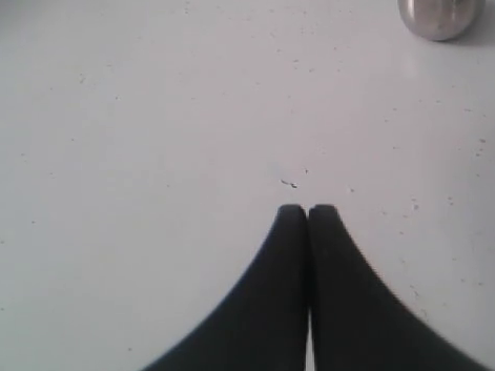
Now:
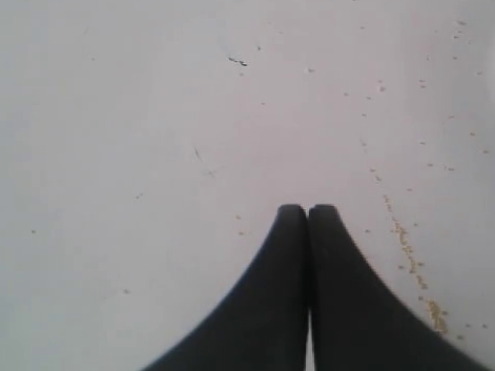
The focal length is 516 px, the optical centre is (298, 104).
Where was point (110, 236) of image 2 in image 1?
hidden
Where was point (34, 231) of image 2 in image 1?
[131, 348]
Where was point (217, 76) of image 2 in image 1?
[272, 198]
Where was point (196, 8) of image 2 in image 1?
[251, 134]
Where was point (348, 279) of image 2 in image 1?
on the gripper
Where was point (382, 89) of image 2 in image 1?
[415, 207]
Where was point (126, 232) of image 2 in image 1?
hidden
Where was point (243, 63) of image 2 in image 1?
[293, 185]
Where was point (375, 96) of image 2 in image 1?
[409, 214]
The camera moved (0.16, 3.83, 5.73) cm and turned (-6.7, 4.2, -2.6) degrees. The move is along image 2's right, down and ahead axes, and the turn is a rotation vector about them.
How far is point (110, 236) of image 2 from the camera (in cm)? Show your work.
Match in image 1: hidden, so can't triangulate
Depth by eye ≈ 23.9 cm
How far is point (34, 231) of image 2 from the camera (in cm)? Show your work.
Match in image 1: (131, 348)
Lens distortion: small
With the camera's turn undone = (131, 348) rotated by (6.7, -4.2, 2.6) degrees = (87, 275)
Disparity in x = 87 - 34 = 53 px
Pixels from centre = 87 - 298 = -211 px
Depth = (focal length · move right - pixels from centre · move ahead) / disparity = (516 · 0.16 - (-211) · 5.73) / 53 = (82.56 - (-1209.03)) / 53 = 1291.59 / 53 = 24.4 cm
